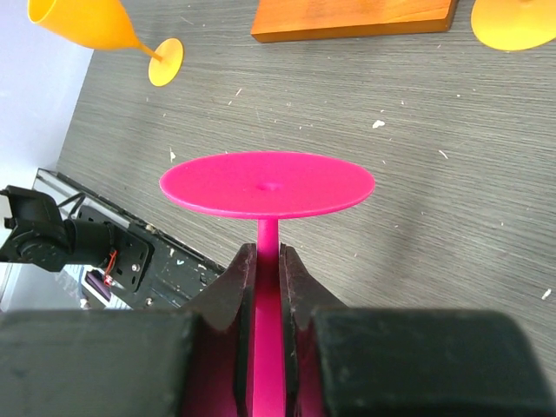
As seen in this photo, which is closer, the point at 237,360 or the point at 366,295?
the point at 237,360

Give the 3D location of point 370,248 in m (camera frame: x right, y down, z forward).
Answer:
(0.086, 0.031, 0.302)

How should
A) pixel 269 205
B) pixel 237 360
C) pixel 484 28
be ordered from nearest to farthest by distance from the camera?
pixel 237 360
pixel 269 205
pixel 484 28

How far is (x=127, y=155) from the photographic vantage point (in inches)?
20.71

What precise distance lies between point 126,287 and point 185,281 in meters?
0.108

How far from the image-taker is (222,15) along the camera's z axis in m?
0.455

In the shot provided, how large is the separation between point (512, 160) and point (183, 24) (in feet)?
1.518

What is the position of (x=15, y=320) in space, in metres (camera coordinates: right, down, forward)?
(-0.026, 0.011, 0.034)

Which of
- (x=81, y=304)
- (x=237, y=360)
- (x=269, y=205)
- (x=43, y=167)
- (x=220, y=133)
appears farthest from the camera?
(x=43, y=167)

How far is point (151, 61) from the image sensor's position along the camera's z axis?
52.6 cm

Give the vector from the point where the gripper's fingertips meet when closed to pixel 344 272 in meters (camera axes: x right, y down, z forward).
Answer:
(0.067, 0.037, 0.162)

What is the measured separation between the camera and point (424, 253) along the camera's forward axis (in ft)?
0.910

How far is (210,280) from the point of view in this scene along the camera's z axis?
395 mm

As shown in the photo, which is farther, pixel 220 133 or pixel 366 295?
pixel 220 133

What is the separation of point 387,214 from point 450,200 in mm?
51

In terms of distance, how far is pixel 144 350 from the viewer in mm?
32

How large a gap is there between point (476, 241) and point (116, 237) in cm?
44.4

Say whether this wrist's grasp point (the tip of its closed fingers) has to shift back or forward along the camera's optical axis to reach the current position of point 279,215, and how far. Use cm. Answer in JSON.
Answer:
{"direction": "back", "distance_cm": 5.2}

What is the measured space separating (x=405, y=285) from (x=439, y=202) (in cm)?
7.3

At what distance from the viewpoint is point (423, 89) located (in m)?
0.297

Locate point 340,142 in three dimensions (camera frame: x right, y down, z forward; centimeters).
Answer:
(6.6, -6.9, 33.3)

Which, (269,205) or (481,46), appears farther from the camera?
(481,46)

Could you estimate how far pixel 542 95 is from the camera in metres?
0.250

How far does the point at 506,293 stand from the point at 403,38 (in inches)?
9.28

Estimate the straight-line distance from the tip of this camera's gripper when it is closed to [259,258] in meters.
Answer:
0.020

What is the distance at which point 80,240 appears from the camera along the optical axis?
44.4cm

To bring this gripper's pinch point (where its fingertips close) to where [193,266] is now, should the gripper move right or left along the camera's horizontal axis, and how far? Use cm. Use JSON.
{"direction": "left", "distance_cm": 9.5}
